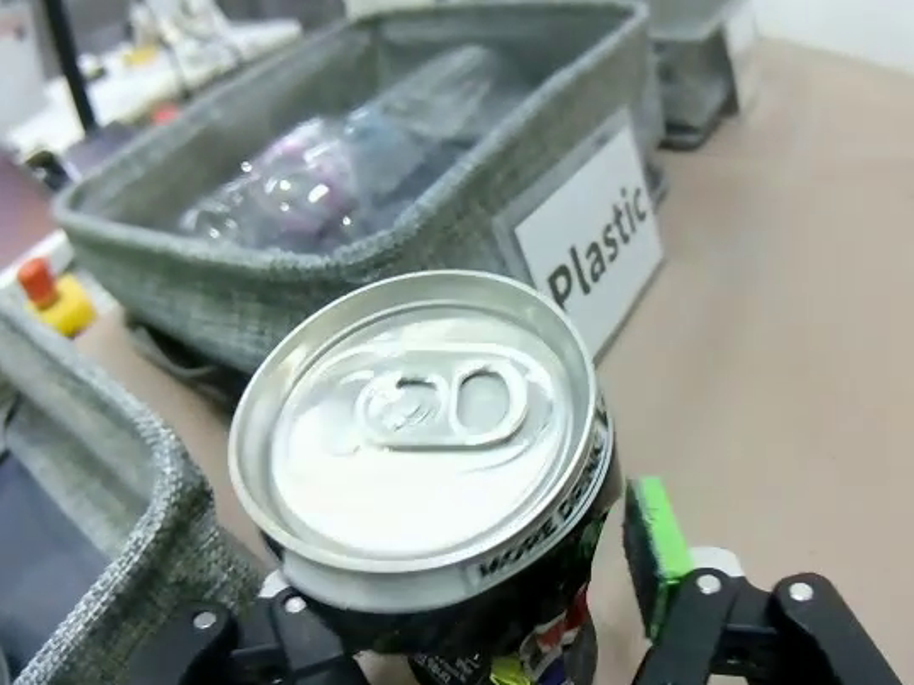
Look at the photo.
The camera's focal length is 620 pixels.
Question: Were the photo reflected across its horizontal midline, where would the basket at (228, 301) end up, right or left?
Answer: Left.

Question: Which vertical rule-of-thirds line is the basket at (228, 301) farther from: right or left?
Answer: Right.

